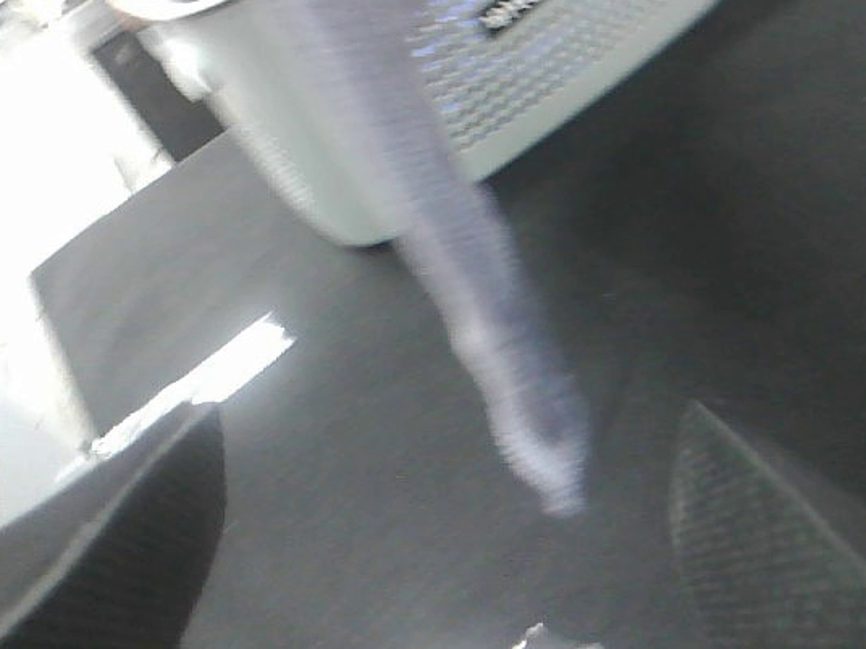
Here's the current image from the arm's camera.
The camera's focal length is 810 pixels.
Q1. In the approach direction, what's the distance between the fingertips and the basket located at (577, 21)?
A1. It's 38.6 cm.

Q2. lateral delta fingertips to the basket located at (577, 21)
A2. 8.4 cm to the right, approximately.

